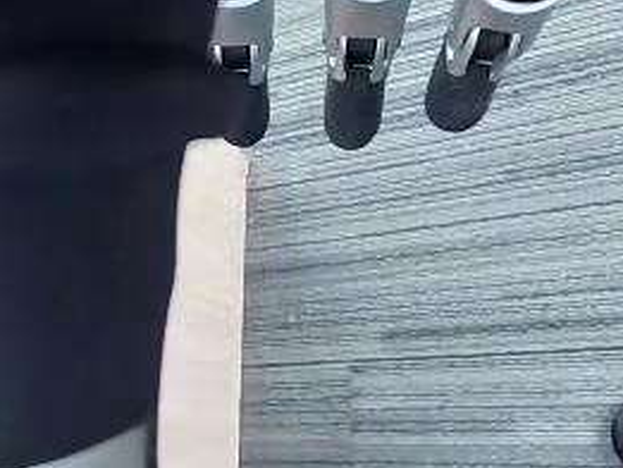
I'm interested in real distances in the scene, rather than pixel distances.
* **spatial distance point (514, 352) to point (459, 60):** 469 mm
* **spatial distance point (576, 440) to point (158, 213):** 572 mm
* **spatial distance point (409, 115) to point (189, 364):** 305 mm
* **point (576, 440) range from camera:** 562 mm
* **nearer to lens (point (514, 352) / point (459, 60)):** point (459, 60)
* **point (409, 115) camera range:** 690 mm
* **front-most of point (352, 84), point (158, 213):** point (158, 213)
